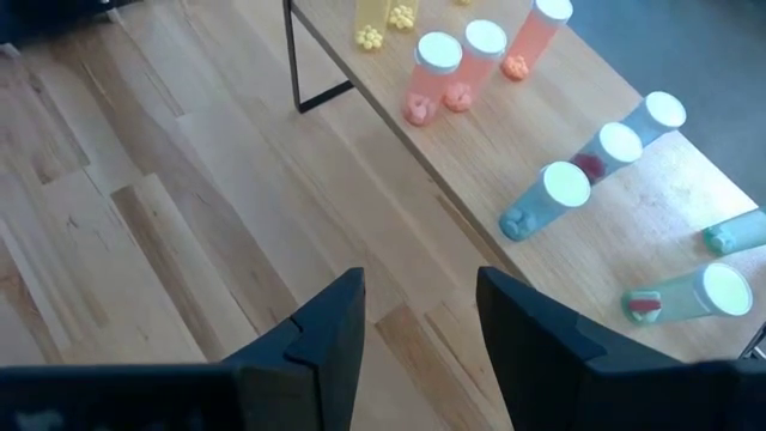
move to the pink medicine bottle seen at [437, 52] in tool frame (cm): right by 1.6 / up by 6.5 / forward by 14.5
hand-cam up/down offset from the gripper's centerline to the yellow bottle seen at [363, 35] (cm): up by 8.0
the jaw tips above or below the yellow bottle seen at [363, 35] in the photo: below
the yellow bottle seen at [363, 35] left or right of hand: left
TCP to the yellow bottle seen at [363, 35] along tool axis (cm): 22.3
